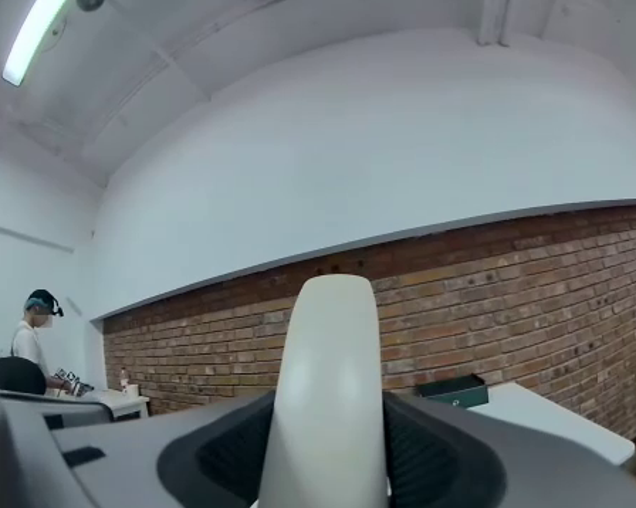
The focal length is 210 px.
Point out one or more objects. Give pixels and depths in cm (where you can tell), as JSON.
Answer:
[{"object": "handset", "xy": [325, 423], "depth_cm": 6.4}, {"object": "person", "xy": [34, 337]}]

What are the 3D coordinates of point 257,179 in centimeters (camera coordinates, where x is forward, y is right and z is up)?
(106.7, -30.4, 38.1)

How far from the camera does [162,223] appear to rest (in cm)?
125.1

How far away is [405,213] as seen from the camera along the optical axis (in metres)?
0.79

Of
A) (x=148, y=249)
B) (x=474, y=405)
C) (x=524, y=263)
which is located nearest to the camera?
(x=474, y=405)

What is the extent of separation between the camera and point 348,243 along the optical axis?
840 mm

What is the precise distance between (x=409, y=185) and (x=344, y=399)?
2.930ft

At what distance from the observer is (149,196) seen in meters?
1.42

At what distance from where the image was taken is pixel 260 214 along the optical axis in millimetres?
996

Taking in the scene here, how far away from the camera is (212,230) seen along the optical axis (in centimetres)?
107.3

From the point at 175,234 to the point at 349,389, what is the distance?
4.620ft

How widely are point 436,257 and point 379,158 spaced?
49.2 centimetres

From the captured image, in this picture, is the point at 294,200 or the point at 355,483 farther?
the point at 294,200

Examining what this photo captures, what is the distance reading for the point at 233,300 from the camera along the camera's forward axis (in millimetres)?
1087

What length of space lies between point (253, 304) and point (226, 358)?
33.4 cm

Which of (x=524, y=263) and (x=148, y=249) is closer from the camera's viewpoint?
(x=524, y=263)

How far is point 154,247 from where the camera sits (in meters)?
1.22

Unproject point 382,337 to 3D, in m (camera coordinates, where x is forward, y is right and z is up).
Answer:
(0.806, 0.265, -0.336)
